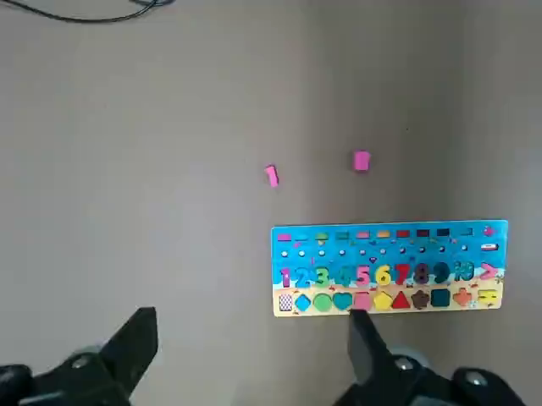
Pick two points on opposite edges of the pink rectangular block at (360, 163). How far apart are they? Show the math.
Real size ≈ 3.6 cm
Edges: (360, 171), (362, 151)
Size in the image = √((362 - 360)² + (171 - 151)²) = 20 px
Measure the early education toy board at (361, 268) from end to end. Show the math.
Real size ≈ 45.4 cm
Edges: (272, 271), (505, 264)
Size in the image = √((505 - 272)² + (271 - 264)²) = 233 px
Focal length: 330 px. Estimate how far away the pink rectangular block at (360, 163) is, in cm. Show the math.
Depth = focal length · real size / size in the image = 330 · 3.6 / 20 = 59.4 cm
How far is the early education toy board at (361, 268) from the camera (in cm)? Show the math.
Depth = focal length · real size / size in the image = 330 · 45.4 / 233 = 64.3 cm
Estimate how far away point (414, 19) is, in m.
0.570
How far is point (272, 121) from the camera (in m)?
0.595
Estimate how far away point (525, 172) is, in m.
0.609
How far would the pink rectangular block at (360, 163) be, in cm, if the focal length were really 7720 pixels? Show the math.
Depth = focal length · real size / size in the image = 7720 · 3.6 / 20 = 1389.6 cm
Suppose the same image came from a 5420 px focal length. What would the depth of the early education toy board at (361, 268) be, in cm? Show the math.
Depth = focal length · real size / size in the image = 5420 · 45.4 / 233 = 1056.1 cm
